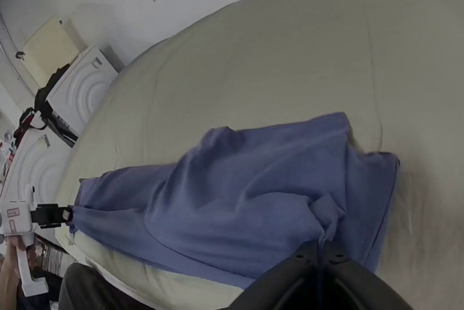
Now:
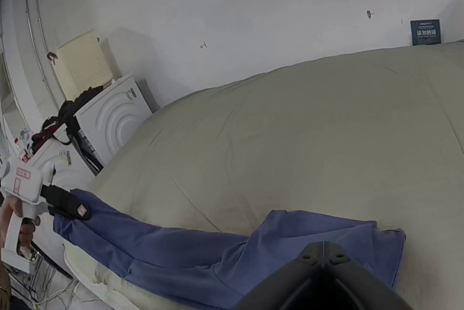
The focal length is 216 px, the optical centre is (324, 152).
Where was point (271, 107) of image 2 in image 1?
[199, 45]
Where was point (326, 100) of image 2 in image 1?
[246, 27]
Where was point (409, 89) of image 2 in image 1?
[337, 2]
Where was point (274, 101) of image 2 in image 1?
[205, 38]
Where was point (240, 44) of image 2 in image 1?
out of view
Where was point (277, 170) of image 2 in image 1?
[174, 107]
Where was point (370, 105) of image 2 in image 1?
[284, 24]
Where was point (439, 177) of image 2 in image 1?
[322, 93]
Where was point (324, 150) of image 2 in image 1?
[218, 78]
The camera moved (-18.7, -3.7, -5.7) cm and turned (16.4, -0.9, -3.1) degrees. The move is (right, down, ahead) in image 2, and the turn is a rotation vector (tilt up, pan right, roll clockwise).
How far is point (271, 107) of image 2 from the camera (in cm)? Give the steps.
In image 1: (199, 45)
Lens distortion: too large to triangulate
Estimated depth: about 66.8 cm
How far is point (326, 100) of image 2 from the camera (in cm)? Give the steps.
In image 1: (246, 27)
Lens distortion: too large to triangulate
Estimated depth: about 61.7 cm
